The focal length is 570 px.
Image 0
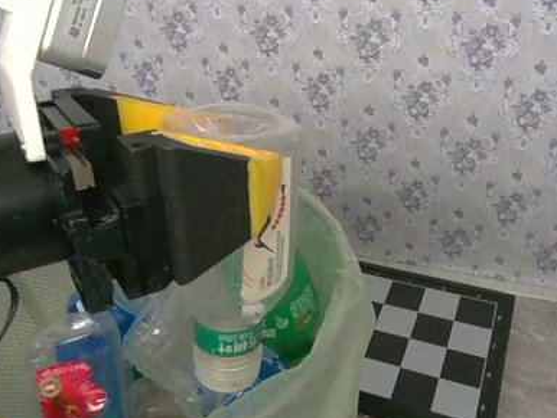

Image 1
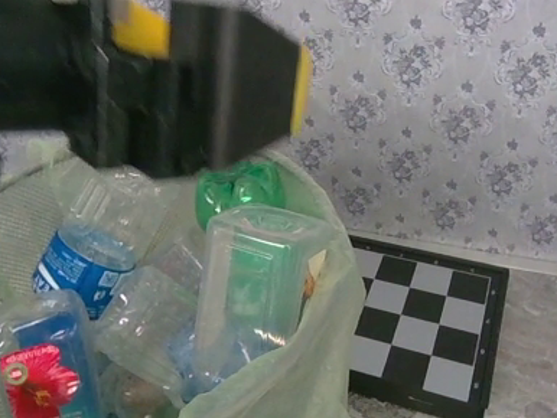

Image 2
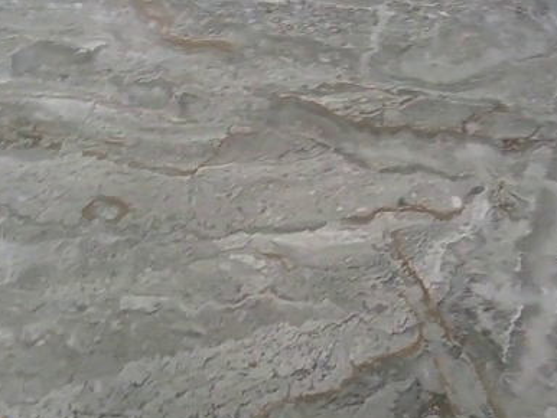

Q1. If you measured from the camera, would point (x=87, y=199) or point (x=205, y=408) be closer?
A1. In the depth comparison of point (x=87, y=199) and point (x=205, y=408), the closer one is point (x=205, y=408).

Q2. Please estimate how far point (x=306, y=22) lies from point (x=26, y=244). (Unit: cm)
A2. The distance separating point (x=306, y=22) and point (x=26, y=244) is roughly 15.7 cm.

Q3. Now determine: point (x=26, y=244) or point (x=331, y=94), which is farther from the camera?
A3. Depth comparison of point (x=26, y=244) and point (x=331, y=94): the farther is point (x=331, y=94).

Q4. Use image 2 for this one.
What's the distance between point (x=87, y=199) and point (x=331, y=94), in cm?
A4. distance from point (x=87, y=199) to point (x=331, y=94) is roughly 10.6 cm

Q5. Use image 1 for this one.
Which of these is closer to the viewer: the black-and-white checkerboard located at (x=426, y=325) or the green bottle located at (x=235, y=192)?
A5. Out of the black-and-white checkerboard located at (x=426, y=325) and the green bottle located at (x=235, y=192), closest to the camera is the green bottle.

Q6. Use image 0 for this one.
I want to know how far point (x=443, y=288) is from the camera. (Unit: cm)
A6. Point (x=443, y=288) has a depth from the camera of 65.0 cm.

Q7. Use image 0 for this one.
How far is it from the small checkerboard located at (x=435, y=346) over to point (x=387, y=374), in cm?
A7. Measured in 3D, the distance from the small checkerboard located at (x=435, y=346) to point (x=387, y=374) is 6.2 cm.

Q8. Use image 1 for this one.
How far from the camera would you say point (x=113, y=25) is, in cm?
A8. The camera's distance to point (x=113, y=25) comes out to 19.3 cm.

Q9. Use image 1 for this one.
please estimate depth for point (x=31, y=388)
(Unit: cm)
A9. The photo places point (x=31, y=388) at a depth of 33.1 cm.

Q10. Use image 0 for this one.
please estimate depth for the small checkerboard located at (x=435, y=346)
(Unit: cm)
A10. The depth at the small checkerboard located at (x=435, y=346) is 58.6 cm.

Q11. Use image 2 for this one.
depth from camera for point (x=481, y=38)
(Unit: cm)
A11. Point (x=481, y=38) has a depth from the camera of 27.1 cm.

